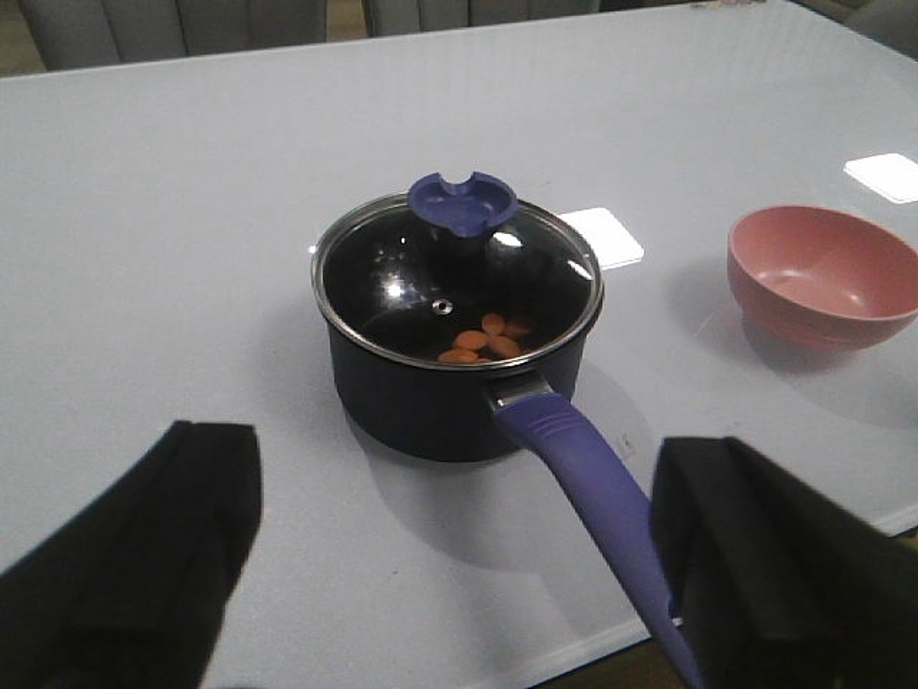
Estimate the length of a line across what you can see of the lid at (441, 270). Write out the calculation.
Actual size: about 16.8 cm
Endpoints: (313, 274), (598, 267)
Size in pixels = sqrt((598 - 313)^2 + (274 - 267)^2) = 285 px
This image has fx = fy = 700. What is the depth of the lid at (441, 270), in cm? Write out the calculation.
Depth = focal length * actual size / size in pixels = 700 * 16.8 / 285 = 41.3 cm
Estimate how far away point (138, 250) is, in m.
0.568
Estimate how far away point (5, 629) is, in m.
0.067
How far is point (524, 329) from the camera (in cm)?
40.5
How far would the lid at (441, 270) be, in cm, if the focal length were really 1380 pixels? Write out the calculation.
Depth = focal length * actual size / size in pixels = 1380 * 16.8 / 285 = 81.3 cm
